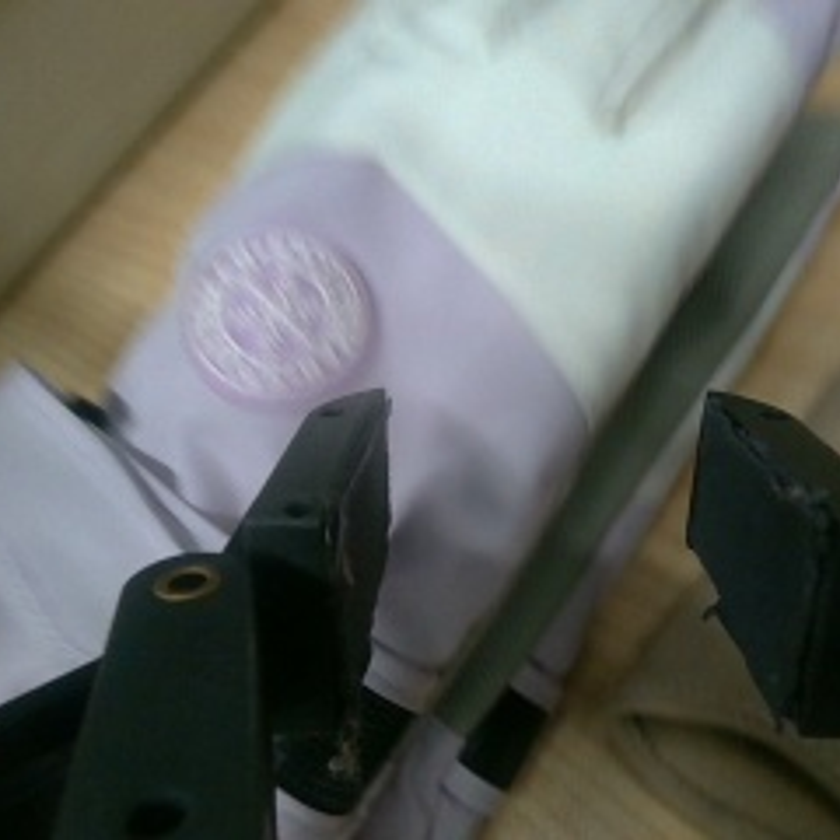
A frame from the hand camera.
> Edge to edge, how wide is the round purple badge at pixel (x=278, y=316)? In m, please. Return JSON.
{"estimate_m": 0.025}
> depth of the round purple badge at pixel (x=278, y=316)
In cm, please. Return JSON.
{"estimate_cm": 10.5}
